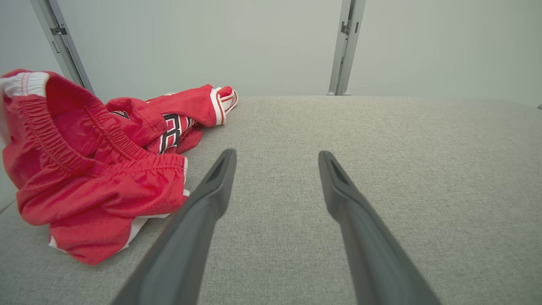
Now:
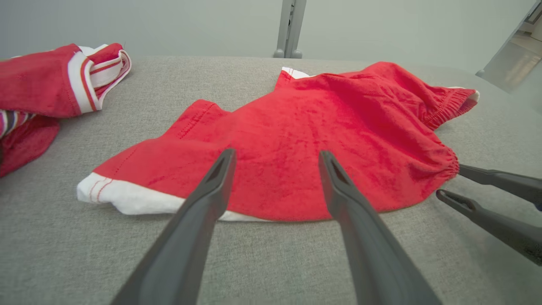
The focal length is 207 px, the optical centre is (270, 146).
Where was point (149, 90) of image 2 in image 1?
[250, 114]
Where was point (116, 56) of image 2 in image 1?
[230, 93]
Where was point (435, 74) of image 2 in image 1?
[480, 104]
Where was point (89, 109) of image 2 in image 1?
[220, 123]
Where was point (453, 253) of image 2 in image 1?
[496, 223]
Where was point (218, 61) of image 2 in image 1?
[291, 98]
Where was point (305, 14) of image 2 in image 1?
[353, 63]
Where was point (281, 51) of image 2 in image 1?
[332, 93]
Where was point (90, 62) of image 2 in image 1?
[219, 95]
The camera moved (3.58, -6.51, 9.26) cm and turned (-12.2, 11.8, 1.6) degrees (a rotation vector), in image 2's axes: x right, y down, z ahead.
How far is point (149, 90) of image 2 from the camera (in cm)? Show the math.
In image 1: (250, 114)
Lens distortion: small
Without the rotation = (250, 114) rotated by (12.2, -11.8, -1.6) degrees = (201, 65)
Shift in x = 201 − 149 = 52 px
Pixels from centre = 201 − 270 = -69 px
Depth = (focal length × move right − pixels from centre × move ahead) / shift = (207 × 3.58 − (-69) × 9.26) / 52 = (741.06 − (-638.94)) / 52 = 1380 / 52 = 26.5 cm
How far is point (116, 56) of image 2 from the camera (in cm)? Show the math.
In image 1: (230, 93)
Lens distortion: too large to triangulate
Estimated depth ≈ 26.4 cm
